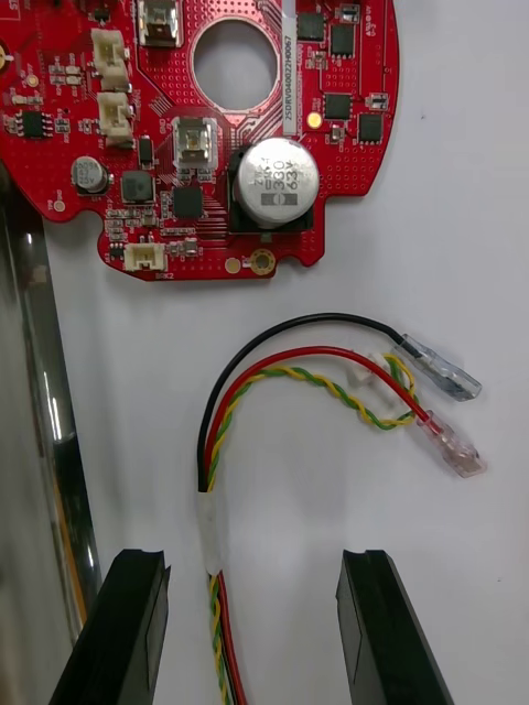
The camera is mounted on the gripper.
<question>Which is at a greater distance from the camera, the red circuit board located at 198,133 or the point at 353,458?
a: the point at 353,458
b: the red circuit board located at 198,133</question>
<answer>a</answer>
<question>Tell me how far into the scene the point at 168,258 sits, measured from the camera.
a: 35 millimeters
b: 21 millimeters
c: 59 millimeters
d: 98 millimeters</question>
<answer>d</answer>
<question>Is the point at 201,61 less than 200 millimeters from the camera?
a: Yes
b: No</question>
<answer>a</answer>
<question>Work out how far the point at 292,340 is from the camera's viewpoint.
a: 463 millimeters
b: 110 millimeters
c: 226 millimeters
d: 54 millimeters</question>
<answer>b</answer>
<question>Depth of the point at 430,461 from the viewer?
a: 197 millimeters
b: 116 millimeters</question>
<answer>b</answer>
<question>Looking at this photo, what's the depth of the point at 85,334?
a: 432 millimeters
b: 853 millimeters
c: 110 millimeters
d: 218 millimeters</question>
<answer>c</answer>
<question>Give me the range from the camera to the point at 511,210.
a: 185 millimeters
b: 105 millimeters
c: 34 millimeters
d: 59 millimeters</question>
<answer>b</answer>
